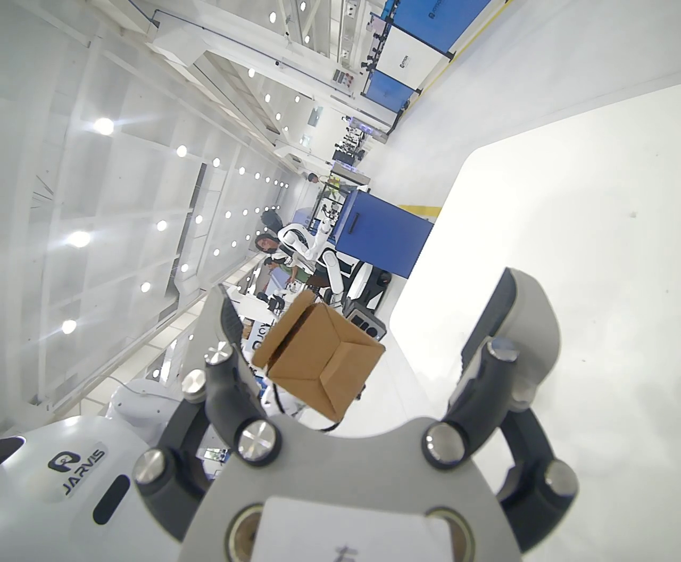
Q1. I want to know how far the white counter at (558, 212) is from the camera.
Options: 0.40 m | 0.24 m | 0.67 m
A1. 0.40 m

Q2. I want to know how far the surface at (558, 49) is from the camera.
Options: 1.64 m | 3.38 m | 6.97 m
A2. 1.64 m

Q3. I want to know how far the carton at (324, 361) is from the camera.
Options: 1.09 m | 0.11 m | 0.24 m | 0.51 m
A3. 0.24 m

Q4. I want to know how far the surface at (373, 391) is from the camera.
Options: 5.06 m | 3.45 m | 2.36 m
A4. 2.36 m

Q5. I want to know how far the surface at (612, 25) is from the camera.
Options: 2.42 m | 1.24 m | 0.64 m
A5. 1.24 m

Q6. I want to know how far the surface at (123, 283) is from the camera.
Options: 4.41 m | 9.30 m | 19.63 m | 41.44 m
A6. 4.41 m

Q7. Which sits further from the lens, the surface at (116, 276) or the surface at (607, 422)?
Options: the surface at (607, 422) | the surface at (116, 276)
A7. the surface at (116, 276)

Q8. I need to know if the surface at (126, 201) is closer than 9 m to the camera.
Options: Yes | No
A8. Yes

